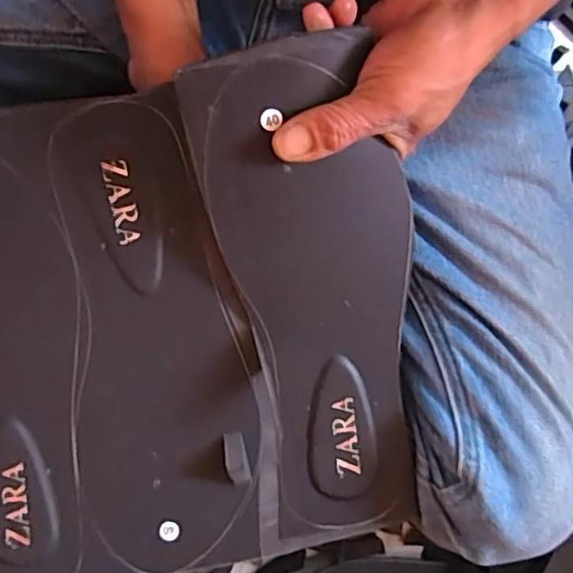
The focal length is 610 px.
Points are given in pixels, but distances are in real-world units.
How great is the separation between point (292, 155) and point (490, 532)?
21.8 centimetres

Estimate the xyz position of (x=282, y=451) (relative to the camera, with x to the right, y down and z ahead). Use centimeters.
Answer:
(-0.2, 9.1, 34.0)

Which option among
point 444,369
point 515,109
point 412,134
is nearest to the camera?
point 412,134

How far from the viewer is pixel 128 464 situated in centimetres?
33.8

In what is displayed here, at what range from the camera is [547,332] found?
0.336 metres

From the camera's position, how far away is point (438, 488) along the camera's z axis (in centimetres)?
33.1

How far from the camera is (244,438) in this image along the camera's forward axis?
33.9 cm

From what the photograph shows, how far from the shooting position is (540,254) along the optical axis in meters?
0.352

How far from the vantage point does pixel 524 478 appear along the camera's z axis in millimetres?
316

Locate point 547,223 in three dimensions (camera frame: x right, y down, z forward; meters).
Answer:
(0.156, -0.038, 0.359)

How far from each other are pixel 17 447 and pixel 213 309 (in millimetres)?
129

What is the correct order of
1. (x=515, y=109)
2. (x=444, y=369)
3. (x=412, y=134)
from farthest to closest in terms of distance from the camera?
(x=515, y=109), (x=444, y=369), (x=412, y=134)

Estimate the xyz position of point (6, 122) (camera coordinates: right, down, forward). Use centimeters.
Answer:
(-14.2, -8.3, 31.1)

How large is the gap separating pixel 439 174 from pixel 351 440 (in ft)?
0.539

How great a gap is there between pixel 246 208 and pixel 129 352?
4.00 inches

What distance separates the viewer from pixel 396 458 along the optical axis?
342 mm

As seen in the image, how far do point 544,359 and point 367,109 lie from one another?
0.173m

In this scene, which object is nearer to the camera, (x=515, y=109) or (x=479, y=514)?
(x=479, y=514)

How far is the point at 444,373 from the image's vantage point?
0.330m

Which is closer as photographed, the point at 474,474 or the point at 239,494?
the point at 474,474

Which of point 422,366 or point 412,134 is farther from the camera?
point 422,366

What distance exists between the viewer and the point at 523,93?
1.241 ft

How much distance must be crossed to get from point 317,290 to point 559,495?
0.166 meters
